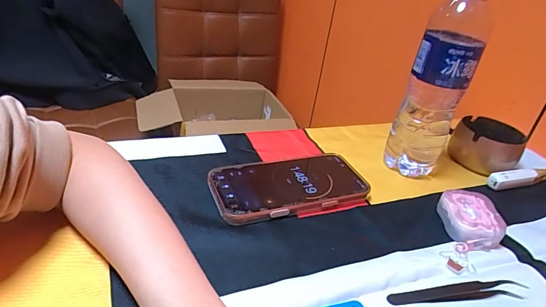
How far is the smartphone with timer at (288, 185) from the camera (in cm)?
40.3
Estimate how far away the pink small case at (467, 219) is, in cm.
38.3
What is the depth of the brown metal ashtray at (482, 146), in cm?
51.1
